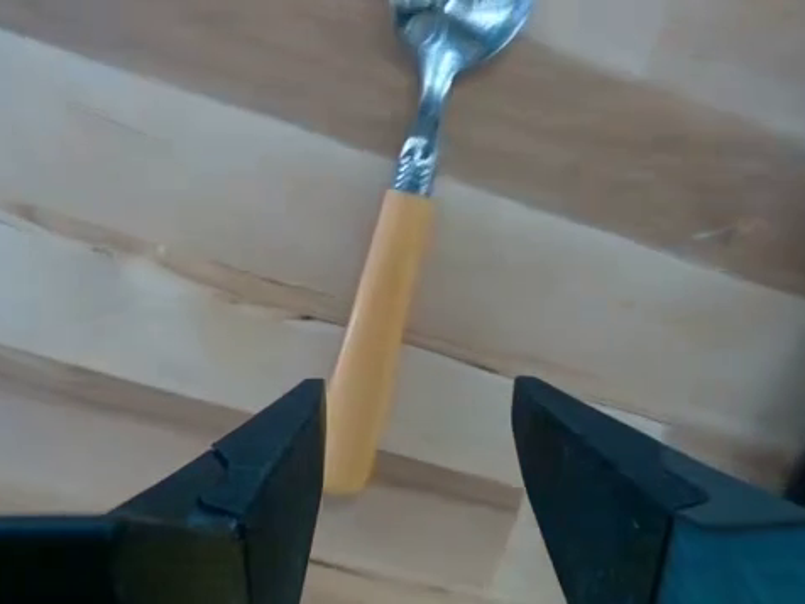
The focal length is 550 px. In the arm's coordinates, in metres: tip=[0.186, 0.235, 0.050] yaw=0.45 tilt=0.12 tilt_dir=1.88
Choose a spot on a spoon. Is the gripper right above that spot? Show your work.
Spoon: at (377, 322)
Where the gripper would land: (405, 315)
Error right in the image ≈ -0.009 m
Error up in the image ≈ -0.002 m
Image right, in the arm's axes = (cos(yaw), sin(yaw)) = (cos(0.45), sin(0.45)) = (0.900, 0.435)
Image up, in the arm's axes = (-sin(yaw), cos(yaw)) = (-0.435, 0.900)
Move = error right × image right + error up × image up = -0.009 × (0.900, 0.435) + (-0.002) × (-0.435, 0.900) = (-0.007, -0.006) m
New position = tip + move = (0.186, 0.235) + (-0.007, -0.006) = (0.179, 0.229) m
Distance to move = √((-0.007)² + (-0.006)²) = 0.009 m
Lined up (within 0.02 m)? 0.009 < 0.02, so yes
